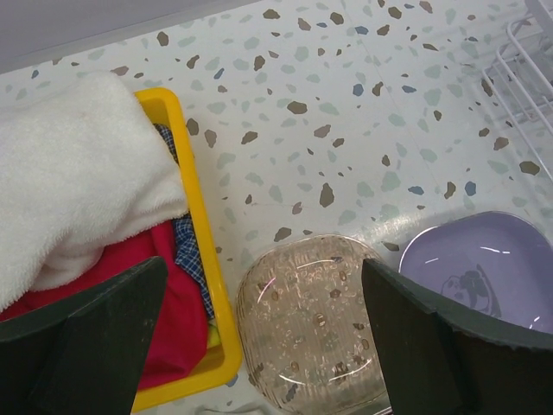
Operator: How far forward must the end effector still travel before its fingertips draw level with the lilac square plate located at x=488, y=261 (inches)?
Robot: Around 3.7 inches.
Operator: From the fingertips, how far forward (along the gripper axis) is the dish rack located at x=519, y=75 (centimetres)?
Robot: Around 28.7 centimetres.
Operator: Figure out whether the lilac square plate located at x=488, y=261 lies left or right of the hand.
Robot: Right.
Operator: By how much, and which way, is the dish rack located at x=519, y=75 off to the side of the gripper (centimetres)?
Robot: Right by 28.3 centimetres.
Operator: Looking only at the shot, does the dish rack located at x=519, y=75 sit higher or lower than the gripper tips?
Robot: Higher.
